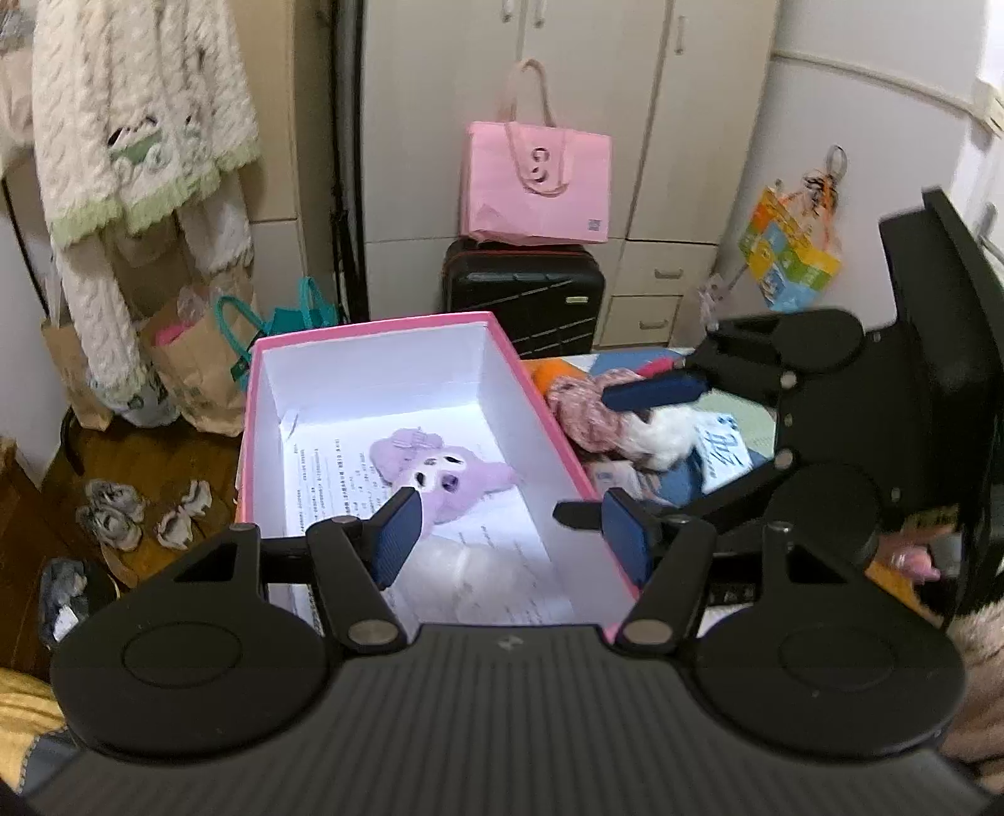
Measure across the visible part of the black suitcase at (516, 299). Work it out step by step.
Physical span ≈ 34.7 cm
Edge pixels: (443, 295), (600, 304)
Span in the image = √((600 - 443)² + (304 - 295)²) = 157 px
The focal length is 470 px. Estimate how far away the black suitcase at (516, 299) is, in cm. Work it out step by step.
Depth = focal length × physical span / span in the image = 470 × 34.7 / 157 = 103.9 cm
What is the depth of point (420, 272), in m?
1.122
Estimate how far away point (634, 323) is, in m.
1.408
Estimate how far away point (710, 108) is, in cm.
96.0
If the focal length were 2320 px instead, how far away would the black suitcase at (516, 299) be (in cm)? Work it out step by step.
Depth = focal length × physical span / span in the image = 2320 × 34.7 / 157 = 512.8 cm
